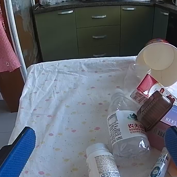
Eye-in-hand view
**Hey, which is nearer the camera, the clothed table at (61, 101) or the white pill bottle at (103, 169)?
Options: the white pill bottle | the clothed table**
the white pill bottle

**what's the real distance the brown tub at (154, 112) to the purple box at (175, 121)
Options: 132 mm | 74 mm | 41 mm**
41 mm

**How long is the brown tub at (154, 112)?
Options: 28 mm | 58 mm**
58 mm

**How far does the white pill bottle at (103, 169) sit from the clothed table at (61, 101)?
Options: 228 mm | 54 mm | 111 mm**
228 mm

